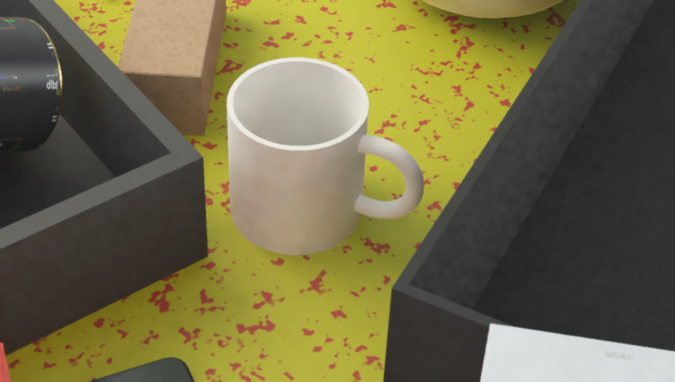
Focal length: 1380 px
How distant is the box near <175, 57> from the spot at pixel <26, 138>?
Answer:
11.0 centimetres.
Where along the depth axis is the mug near <308, 178>, counting from the camera?
Answer:
72.1 centimetres.
Depth of the spot at pixel <148, 37> from the viewer?
Answer:
82.0 centimetres.
how far apart the spot at pixel <383, 319> and the mug near <308, 178>
Answer:
8.5 centimetres.
Quick one: depth of the box near <175, 57>?
Answer:
80.7 centimetres.
The spot at pixel <84, 118> is how far from the spot at pixel <562, 304>?
Answer:
29.3 centimetres.
How far apart, point to point, are the spot at pixel <667, 120> and the spot at pixel <359, 115>?
Answer:
21.5 centimetres.
